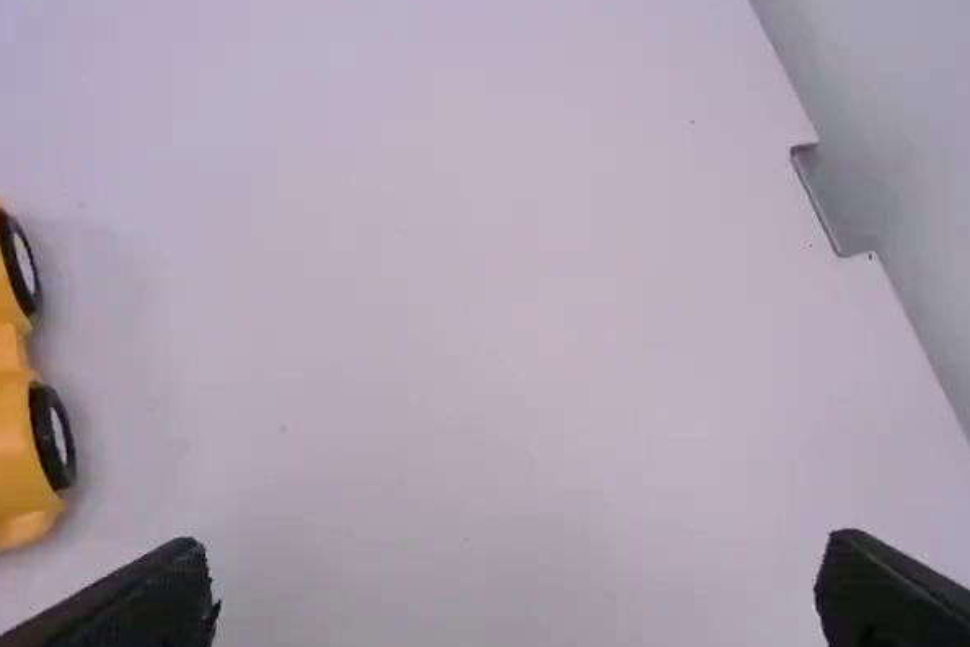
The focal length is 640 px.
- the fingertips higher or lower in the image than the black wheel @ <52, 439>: Lower
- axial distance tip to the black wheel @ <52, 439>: 5.7 cm
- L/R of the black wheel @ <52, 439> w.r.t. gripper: Left
